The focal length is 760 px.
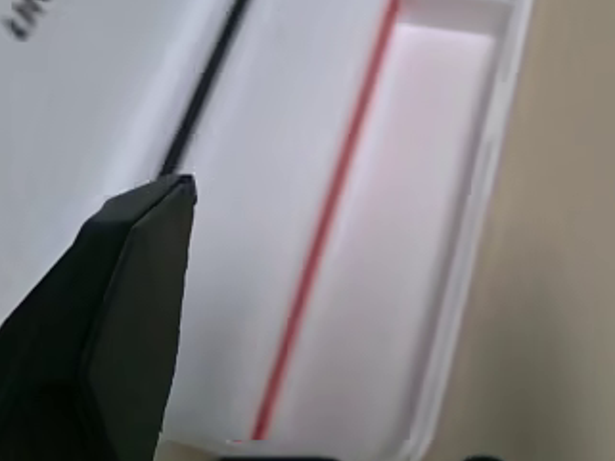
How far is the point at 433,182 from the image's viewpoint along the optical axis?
20.4cm

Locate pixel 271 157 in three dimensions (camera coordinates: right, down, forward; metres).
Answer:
(-0.010, -0.021, 0.213)

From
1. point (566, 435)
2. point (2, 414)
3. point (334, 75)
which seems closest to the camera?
point (2, 414)

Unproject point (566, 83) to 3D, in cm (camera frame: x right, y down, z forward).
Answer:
(7.5, -4.3, 21.4)

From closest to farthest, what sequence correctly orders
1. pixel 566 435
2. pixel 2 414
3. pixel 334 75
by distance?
pixel 2 414 → pixel 566 435 → pixel 334 75

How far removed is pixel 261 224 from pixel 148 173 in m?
0.03

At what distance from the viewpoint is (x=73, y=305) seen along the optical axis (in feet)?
0.29

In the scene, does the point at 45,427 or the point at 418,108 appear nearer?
the point at 45,427

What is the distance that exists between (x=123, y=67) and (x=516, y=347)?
0.13 meters

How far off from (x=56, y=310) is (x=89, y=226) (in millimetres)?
17

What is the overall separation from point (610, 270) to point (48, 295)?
146mm

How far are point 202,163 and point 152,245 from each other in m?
0.11

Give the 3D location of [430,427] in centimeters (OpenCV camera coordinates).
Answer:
(2.9, 4.6, 18.1)

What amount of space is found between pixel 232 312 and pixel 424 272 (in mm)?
50

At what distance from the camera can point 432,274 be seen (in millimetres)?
195

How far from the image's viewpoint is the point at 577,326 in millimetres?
185

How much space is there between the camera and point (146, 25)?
0.697ft

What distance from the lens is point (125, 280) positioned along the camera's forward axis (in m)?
0.10

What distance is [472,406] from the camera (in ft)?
0.60

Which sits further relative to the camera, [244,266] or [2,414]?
[244,266]

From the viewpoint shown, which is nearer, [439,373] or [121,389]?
[121,389]

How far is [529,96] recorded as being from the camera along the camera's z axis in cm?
21.5

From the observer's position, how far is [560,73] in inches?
8.51
